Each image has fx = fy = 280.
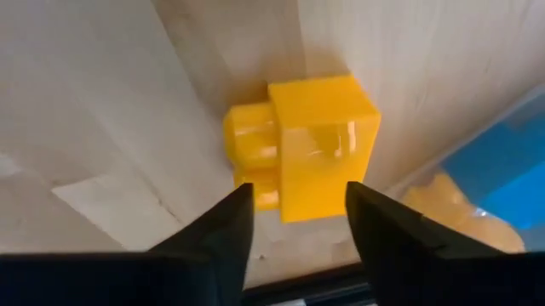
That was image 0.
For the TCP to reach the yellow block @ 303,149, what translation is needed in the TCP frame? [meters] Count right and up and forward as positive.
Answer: (0.001, 0.021, 0.001)
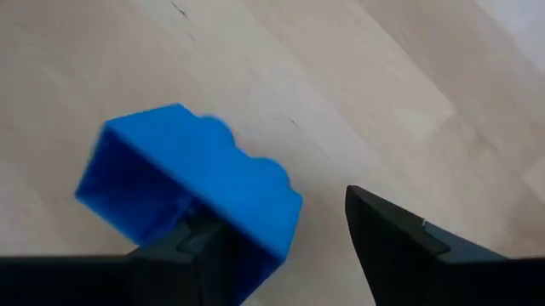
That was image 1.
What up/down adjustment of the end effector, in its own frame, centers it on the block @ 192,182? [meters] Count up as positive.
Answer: 0.019
